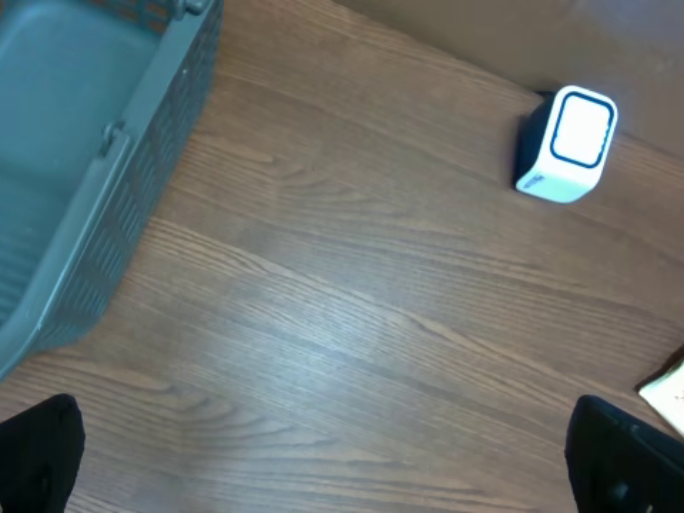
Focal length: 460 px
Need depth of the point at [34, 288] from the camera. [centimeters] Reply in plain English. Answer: Relative to the camera, the point at [34, 288] sits at a depth of 20.8cm.
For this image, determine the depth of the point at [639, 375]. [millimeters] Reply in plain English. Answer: The range from the camera to the point at [639, 375] is 615mm.
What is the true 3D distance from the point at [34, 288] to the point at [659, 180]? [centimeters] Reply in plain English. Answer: Measured point to point, the point at [34, 288] and the point at [659, 180] are 79.7cm apart.
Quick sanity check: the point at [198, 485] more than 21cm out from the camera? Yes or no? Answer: Yes.
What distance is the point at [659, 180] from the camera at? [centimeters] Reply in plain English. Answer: Along the camera's viewing axis, the point at [659, 180] is 70.4cm out.
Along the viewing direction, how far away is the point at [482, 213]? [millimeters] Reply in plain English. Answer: The point at [482, 213] appears at a camera distance of 613mm.
